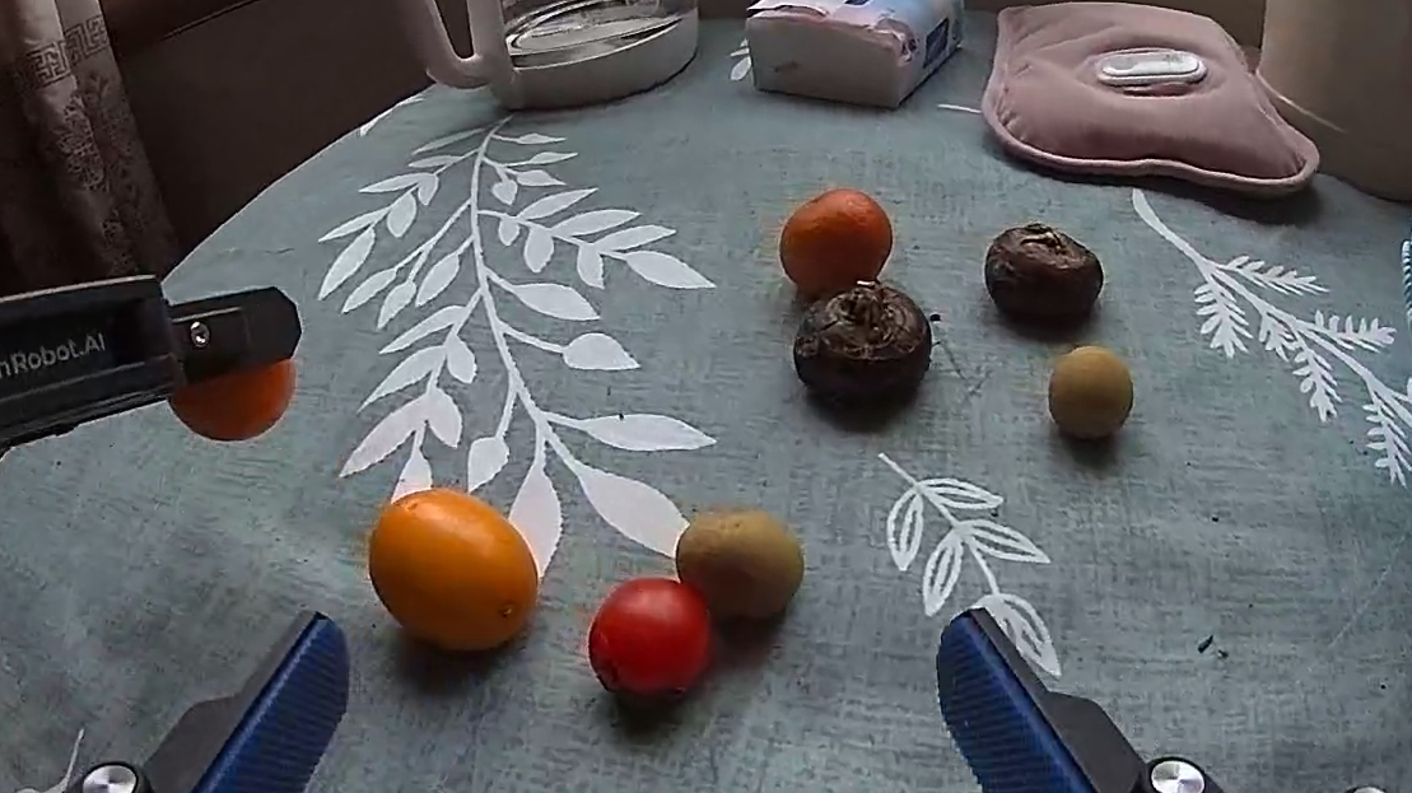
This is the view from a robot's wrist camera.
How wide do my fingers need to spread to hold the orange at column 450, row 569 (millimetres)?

about 43 mm

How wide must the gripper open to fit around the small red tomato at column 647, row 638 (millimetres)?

about 26 mm

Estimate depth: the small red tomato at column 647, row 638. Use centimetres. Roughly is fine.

about 16 cm

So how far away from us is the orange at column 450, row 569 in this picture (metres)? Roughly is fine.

about 0.17 m

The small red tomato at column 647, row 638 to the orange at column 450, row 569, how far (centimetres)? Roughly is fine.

about 5 cm

